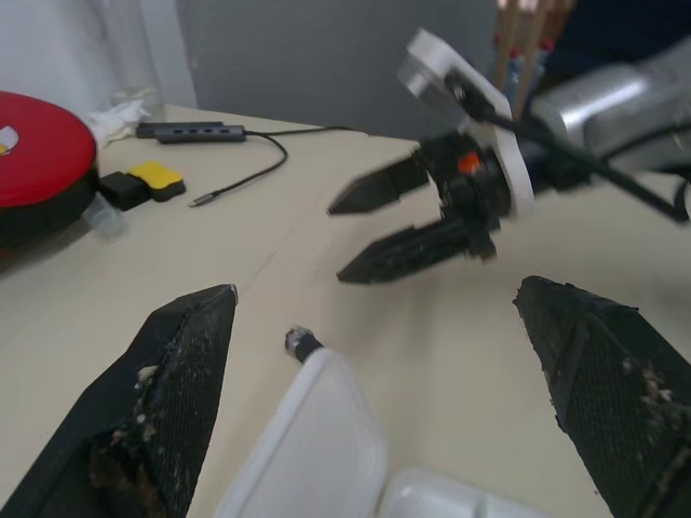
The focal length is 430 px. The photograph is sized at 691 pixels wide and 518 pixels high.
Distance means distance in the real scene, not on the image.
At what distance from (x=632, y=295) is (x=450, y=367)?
171 mm

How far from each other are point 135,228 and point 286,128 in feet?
0.98

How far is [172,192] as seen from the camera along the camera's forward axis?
1.624ft

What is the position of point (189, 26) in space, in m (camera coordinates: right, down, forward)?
(-0.300, -0.451, 0.811)

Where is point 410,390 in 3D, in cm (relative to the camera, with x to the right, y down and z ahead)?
(4.2, 8.4, 27.8)

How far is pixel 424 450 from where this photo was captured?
246 millimetres

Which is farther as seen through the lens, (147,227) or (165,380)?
(147,227)

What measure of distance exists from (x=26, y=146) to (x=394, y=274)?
15.06 inches

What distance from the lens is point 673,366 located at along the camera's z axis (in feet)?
0.20

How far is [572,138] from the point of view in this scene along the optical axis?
0.23m

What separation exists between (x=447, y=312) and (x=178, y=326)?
0.28m

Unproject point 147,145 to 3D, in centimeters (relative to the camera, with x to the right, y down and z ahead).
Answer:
(-29.8, -17.4, 63.7)

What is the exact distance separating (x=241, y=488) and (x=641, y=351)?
0.397ft

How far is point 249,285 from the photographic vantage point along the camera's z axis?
0.37 m

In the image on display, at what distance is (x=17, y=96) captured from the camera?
1.503ft

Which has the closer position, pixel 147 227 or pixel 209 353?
pixel 209 353

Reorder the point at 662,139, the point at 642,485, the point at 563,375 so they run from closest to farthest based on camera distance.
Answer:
the point at 642,485, the point at 563,375, the point at 662,139

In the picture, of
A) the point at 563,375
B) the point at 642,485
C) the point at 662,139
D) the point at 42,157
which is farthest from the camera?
the point at 42,157

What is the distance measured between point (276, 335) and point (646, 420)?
0.28m

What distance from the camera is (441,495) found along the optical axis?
0.23 m

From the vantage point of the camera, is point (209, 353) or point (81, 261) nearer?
point (209, 353)

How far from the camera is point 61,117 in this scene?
0.45 metres

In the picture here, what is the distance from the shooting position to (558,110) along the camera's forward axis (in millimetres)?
230
